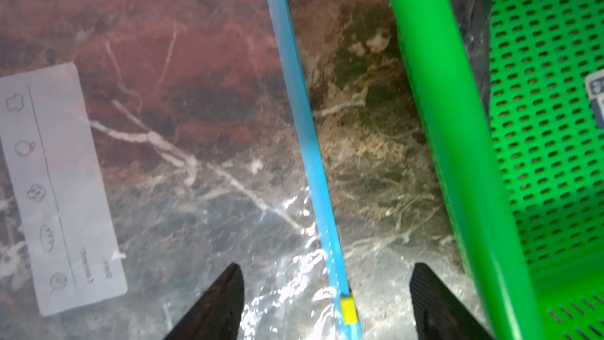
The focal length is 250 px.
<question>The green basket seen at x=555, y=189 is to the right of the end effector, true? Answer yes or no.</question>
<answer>Yes.</answer>
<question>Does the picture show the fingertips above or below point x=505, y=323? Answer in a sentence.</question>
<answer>The fingertips appear above point x=505, y=323 in the picture.</answer>
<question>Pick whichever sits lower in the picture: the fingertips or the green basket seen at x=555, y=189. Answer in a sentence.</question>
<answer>In the picture, the fingertips appear lower than the green basket seen at x=555, y=189.</answer>
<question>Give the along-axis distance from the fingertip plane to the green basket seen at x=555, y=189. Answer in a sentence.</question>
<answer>The gripper's remaining advance to be level with the green basket seen at x=555, y=189 is 0.07m.</answer>
